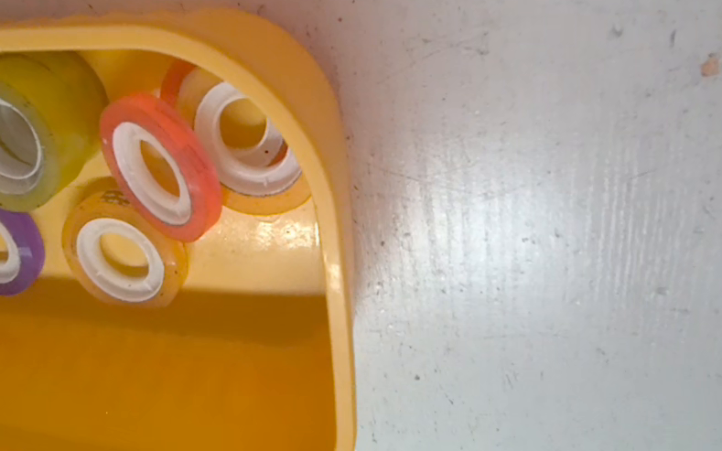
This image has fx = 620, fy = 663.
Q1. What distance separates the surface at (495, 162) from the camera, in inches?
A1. 8.2 inches

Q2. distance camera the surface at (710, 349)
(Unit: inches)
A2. 9.1 inches

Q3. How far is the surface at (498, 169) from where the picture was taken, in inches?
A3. 8.3 inches

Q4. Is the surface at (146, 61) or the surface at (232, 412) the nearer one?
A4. the surface at (146, 61)

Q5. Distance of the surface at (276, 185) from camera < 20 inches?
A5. yep

